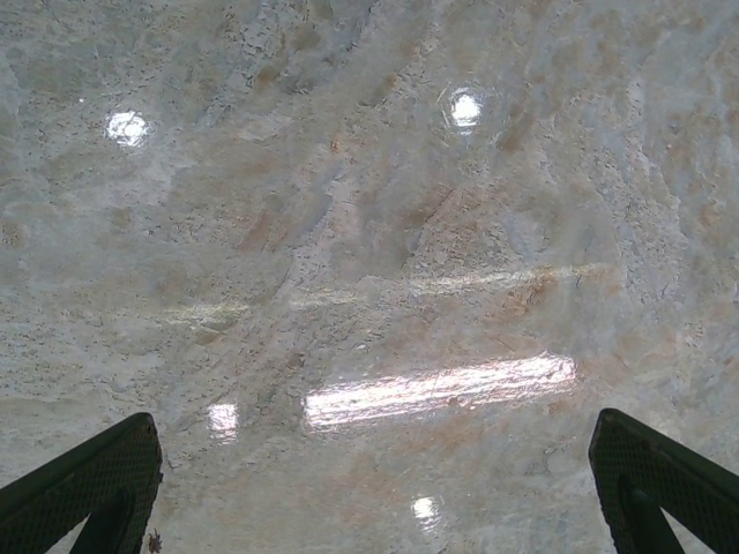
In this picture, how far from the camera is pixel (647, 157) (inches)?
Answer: 7.0
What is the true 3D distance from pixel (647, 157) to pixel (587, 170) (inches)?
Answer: 1.1
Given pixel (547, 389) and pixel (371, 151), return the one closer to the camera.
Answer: pixel (371, 151)
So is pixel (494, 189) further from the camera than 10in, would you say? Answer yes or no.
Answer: No
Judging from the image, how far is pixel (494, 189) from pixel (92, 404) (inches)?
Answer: 6.6
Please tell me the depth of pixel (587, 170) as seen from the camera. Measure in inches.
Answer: 6.9
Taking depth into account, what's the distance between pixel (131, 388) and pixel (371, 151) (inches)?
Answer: 4.8
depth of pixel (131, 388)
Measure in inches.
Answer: 6.5
